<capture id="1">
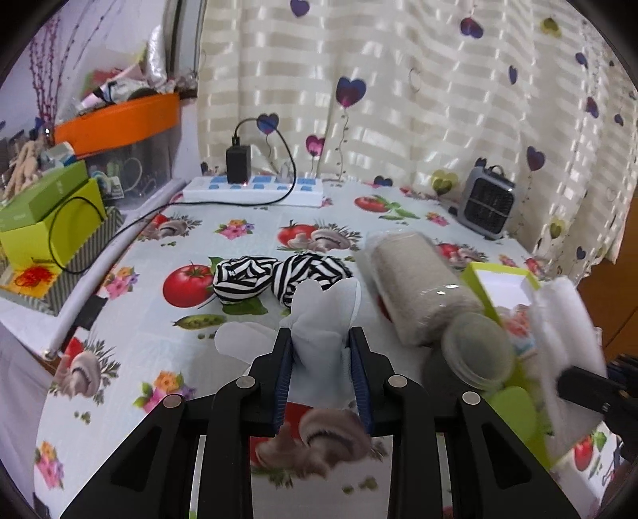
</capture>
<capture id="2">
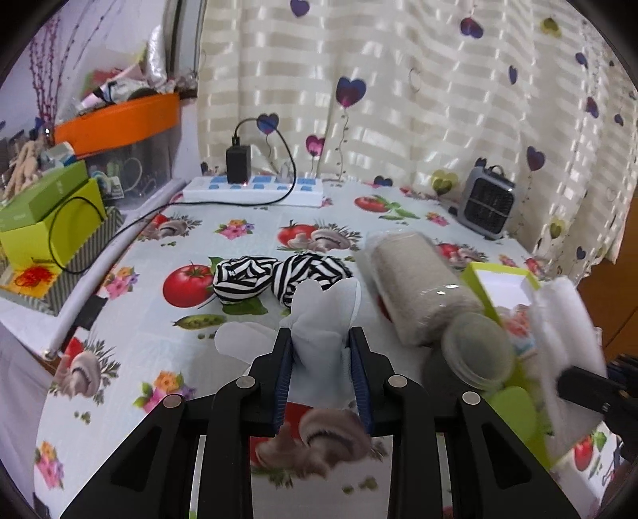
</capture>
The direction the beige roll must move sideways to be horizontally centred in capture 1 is left.
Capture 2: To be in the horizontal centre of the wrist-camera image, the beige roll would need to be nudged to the left.
